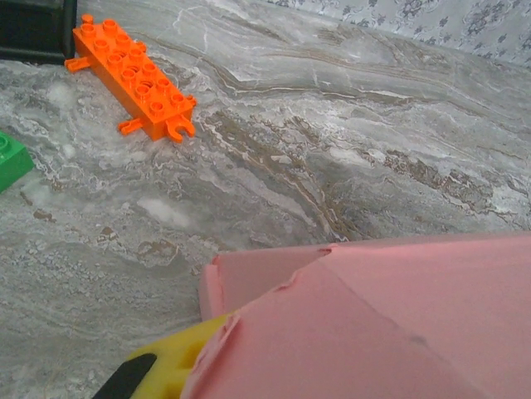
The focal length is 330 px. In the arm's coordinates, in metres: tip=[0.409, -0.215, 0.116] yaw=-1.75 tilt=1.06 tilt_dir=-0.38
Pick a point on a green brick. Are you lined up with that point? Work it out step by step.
Green brick: at (11, 162)
Spot straight below the gripper: (212, 363)
Error right in the picture: about -0.121 m
Error up in the picture: about 0.088 m
Picture right, in the arm's axes = (cos(yaw), sin(yaw)) = (cos(-1.75), sin(-1.75)) = (-0.178, -0.984)
Picture up, in the arm's axes = (-sin(yaw), cos(yaw)) = (0.984, -0.178)
Move = error right * picture right + error up * picture up = -0.121 * (-0.178, -0.984) + 0.088 * (0.984, -0.178) = (0.108, 0.103) m
Target = tip + move = (0.409, -0.215) + (0.108, 0.103) = (0.517, -0.112) m
Distance to move = sqrt(0.108^2 + 0.103^2) = 0.149 m
Lined up (within 0.02 m)? 0.149 >= 0.02, so no
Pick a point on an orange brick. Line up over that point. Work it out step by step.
Orange brick: at (133, 80)
Spot straight below the gripper: (212, 363)
Error right in the picture: about -0.075 m
Error up in the picture: about 0.163 m
Picture right, in the arm's axes = (cos(yaw), sin(yaw)) = (cos(-1.75), sin(-1.75)) = (-0.178, -0.984)
Picture up, in the arm's axes = (-sin(yaw), cos(yaw)) = (0.984, -0.178)
Move = error right * picture right + error up * picture up = -0.075 * (-0.178, -0.984) + 0.163 * (0.984, -0.178) = (0.174, 0.045) m
Target = tip + move = (0.409, -0.215) + (0.174, 0.045) = (0.583, -0.170) m
Distance to move = sqrt(0.174^2 + 0.045^2) = 0.180 m
Already lined up (within 0.02 m)? 0.180 >= 0.02, so no
